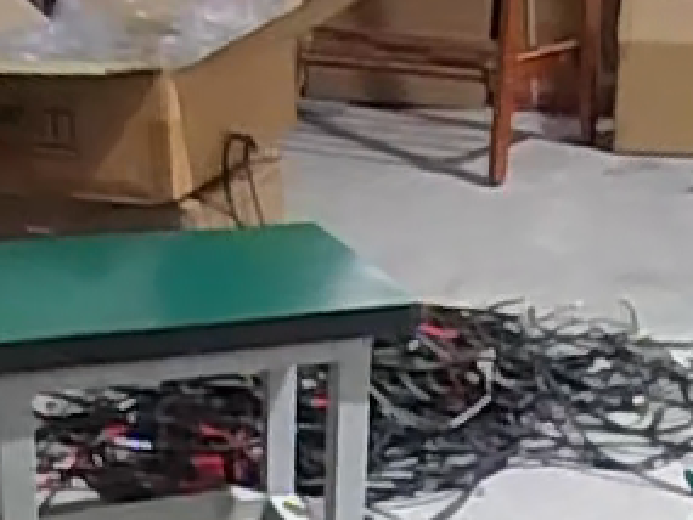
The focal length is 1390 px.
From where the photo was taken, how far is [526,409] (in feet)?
4.919

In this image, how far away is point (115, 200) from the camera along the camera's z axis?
156.5 cm

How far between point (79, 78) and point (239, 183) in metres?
0.284

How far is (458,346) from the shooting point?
5.034 feet

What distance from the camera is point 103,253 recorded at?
1.132 metres

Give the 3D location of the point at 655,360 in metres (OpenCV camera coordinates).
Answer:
(0.378, 0.124, 1.693)

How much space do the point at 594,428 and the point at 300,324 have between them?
0.597 metres

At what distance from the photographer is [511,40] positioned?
291.3cm

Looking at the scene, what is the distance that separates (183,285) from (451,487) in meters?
0.393

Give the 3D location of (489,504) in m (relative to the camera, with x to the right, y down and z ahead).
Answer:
(0.142, 0.241, 1.359)

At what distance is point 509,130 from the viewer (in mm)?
2918

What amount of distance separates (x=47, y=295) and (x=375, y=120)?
5.862 ft

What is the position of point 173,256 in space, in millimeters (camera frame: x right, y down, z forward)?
(-143, -3, 1159)

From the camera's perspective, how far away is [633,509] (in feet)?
4.377

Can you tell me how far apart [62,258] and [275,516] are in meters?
0.313

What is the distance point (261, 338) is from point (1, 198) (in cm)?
66.7

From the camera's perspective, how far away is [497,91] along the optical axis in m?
2.944

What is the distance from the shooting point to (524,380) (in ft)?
5.015
